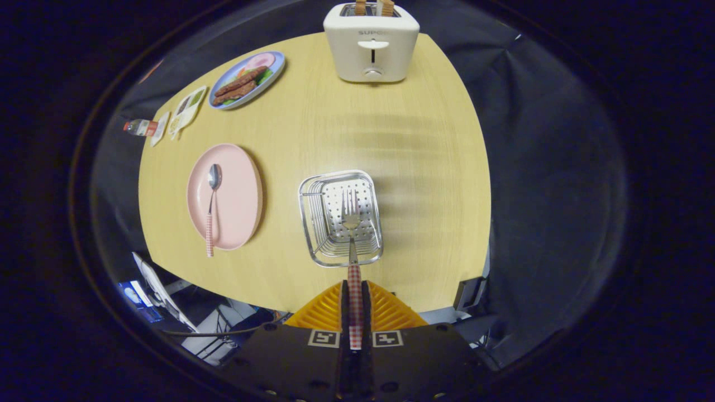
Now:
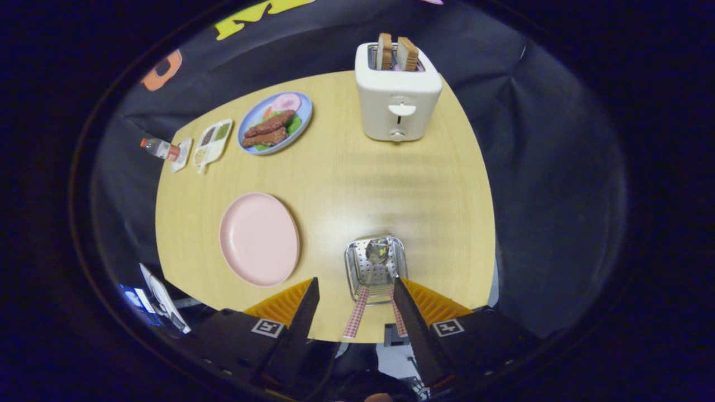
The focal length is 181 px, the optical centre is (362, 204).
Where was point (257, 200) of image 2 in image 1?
[222, 151]
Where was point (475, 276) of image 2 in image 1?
[468, 237]
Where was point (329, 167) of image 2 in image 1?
[298, 112]
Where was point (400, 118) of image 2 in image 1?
[373, 55]
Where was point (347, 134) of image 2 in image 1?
[320, 80]
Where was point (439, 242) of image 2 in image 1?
[424, 192]
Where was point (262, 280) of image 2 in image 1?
[227, 241]
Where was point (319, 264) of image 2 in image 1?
[286, 220]
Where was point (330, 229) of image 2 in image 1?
[296, 177]
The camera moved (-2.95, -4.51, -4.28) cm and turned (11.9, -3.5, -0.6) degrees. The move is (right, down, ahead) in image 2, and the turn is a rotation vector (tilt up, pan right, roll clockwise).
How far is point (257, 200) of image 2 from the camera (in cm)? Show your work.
In image 1: (222, 151)
Lens distortion: too large to triangulate
Depth: about 32.6 cm
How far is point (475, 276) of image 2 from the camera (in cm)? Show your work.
In image 1: (468, 237)
Lens distortion: too large to triangulate
Depth: about 28.1 cm
